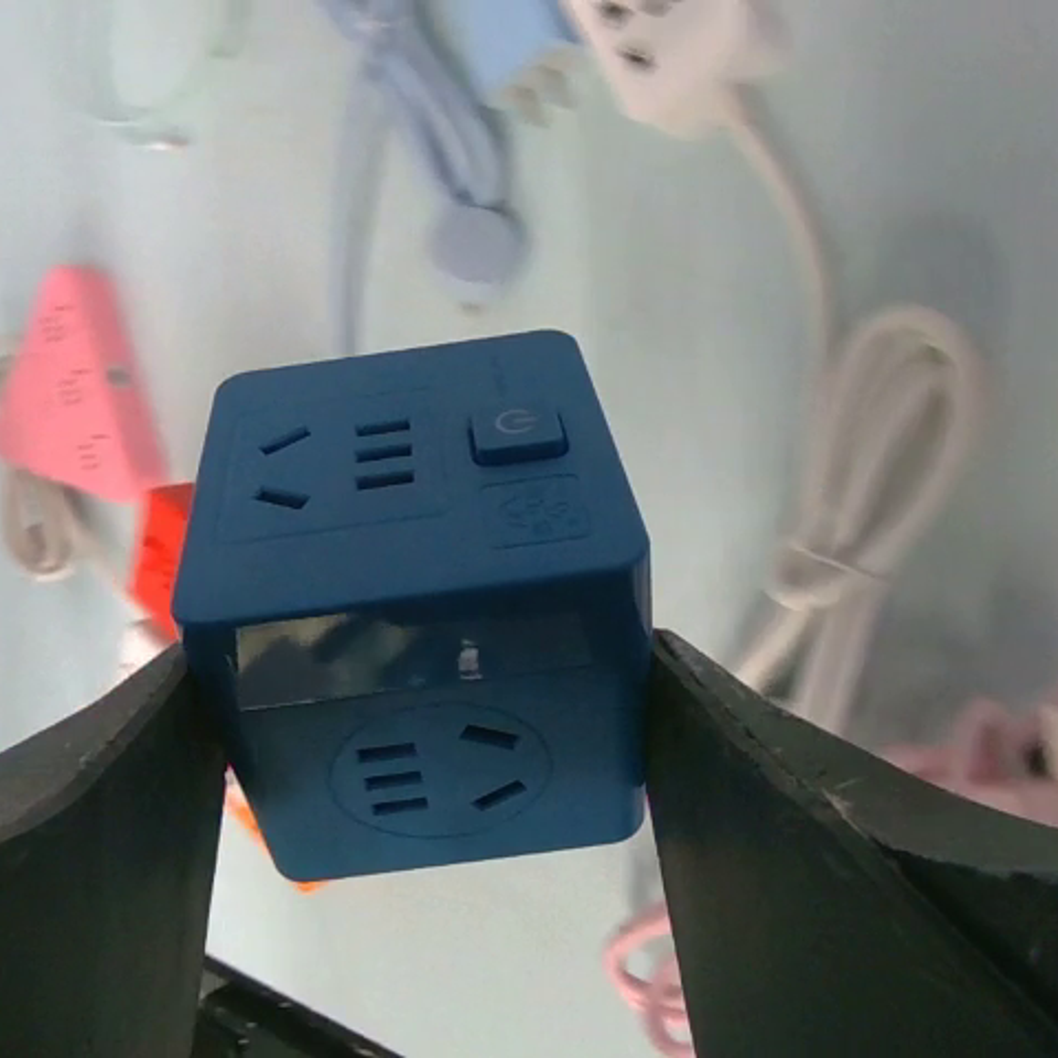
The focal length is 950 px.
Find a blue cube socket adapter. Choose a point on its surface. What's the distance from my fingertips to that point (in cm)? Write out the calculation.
Where the fingertips would meet: at (438, 642), depth ≈ 14.9 cm
Blue cube socket adapter: at (411, 589), depth ≈ 11.0 cm
Ahead = object depth − fingertip depth = 11.0 − 14.9 = -3.9 cm
Right of the fingertips ≈ -0.3 cm
Down from the fingertips ≈ -1.1 cm
Total distance = √(ahead² + right² + down²) = √((-3.9)² + (-0.3)² + (-1.1)²) = 4.1 cm
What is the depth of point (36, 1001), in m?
0.072
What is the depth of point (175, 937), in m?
0.109
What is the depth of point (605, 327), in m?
0.365
